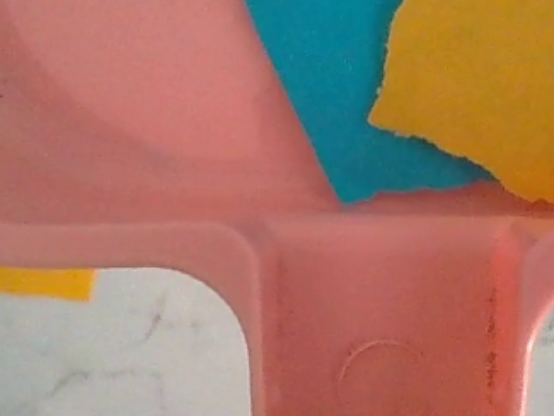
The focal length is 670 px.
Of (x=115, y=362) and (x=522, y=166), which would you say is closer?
(x=522, y=166)

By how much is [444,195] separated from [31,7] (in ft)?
0.19

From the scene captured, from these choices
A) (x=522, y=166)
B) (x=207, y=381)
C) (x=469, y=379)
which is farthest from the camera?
(x=207, y=381)

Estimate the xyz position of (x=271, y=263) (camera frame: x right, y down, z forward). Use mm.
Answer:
(0, 5, 62)

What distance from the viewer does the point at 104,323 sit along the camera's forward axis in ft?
0.96

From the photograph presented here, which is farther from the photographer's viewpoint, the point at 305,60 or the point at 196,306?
the point at 196,306

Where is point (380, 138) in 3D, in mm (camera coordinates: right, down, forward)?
(13, -9, 86)

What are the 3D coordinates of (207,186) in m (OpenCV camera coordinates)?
(-0.009, -0.003, 0.089)

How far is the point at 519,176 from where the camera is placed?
8.3 centimetres

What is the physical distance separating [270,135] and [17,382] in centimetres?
24.1

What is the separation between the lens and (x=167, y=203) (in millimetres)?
86

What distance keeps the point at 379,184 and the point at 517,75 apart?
2.2cm

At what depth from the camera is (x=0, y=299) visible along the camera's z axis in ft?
0.98

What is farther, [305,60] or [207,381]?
[207,381]

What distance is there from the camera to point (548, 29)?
8.0 centimetres

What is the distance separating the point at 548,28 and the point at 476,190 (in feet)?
0.07

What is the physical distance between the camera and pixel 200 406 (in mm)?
283

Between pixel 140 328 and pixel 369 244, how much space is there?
0.798ft

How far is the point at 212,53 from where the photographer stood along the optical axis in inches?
3.55

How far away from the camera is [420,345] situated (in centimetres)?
6.2

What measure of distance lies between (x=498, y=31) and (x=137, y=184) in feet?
0.16

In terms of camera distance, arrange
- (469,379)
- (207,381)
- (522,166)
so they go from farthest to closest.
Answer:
1. (207,381)
2. (522,166)
3. (469,379)

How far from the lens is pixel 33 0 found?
0.09 m
